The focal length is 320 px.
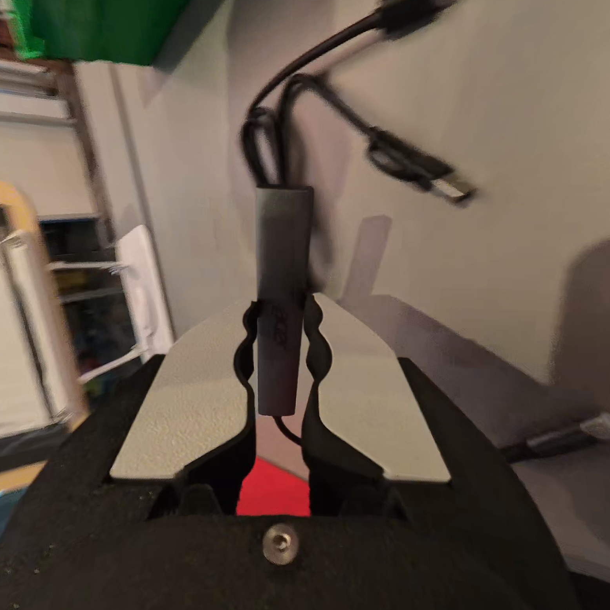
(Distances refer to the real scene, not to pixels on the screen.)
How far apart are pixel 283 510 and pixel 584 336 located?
207 millimetres

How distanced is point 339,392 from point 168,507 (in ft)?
0.150

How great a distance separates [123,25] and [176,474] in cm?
33.9

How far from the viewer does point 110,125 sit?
44.2 cm

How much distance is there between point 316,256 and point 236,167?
0.106 meters

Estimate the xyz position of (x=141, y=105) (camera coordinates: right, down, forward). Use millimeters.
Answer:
(-183, -218, 351)

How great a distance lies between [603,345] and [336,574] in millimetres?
125

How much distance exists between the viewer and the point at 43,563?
45 millimetres

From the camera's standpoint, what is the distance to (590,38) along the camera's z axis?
0.108 meters

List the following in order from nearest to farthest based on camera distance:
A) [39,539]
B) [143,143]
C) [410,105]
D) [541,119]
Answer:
[39,539]
[541,119]
[410,105]
[143,143]

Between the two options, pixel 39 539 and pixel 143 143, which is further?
pixel 143 143

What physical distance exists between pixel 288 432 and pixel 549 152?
0.624 ft

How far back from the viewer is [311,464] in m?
0.074

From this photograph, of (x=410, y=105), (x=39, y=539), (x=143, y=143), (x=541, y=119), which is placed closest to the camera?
(x=39, y=539)

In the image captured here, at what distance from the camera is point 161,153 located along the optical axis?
34.2 cm

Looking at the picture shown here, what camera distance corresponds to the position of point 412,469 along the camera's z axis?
0.064 m

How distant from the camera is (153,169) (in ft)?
1.197

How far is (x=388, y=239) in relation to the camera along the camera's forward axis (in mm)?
168

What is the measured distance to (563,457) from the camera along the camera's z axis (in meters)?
0.131

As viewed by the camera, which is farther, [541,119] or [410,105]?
[410,105]

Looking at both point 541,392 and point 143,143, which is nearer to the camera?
point 541,392

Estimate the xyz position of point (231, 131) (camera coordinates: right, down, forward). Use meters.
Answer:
(-0.058, -0.131, 0.245)

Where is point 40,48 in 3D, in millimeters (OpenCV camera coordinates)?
(-212, -203, 249)
